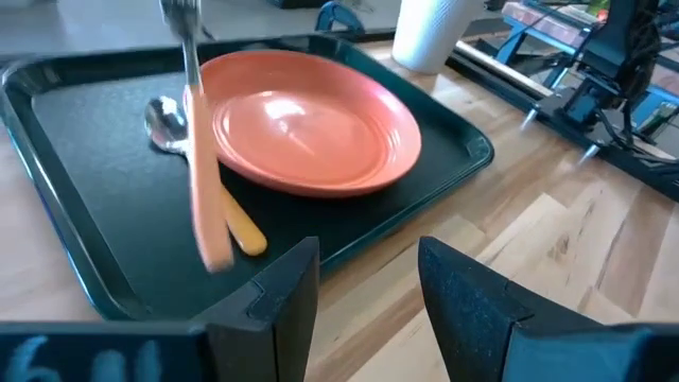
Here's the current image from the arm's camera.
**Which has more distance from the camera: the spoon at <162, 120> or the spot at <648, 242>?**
Probably the spot at <648, 242>.

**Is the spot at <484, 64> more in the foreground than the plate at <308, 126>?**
no

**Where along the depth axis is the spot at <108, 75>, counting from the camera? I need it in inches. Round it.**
15 inches or so.

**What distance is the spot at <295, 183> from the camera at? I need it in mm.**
It's about 286 millimeters away.

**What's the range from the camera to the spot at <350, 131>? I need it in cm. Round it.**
41 centimeters.

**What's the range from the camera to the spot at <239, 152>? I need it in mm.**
It's roughly 331 millimeters from the lens.

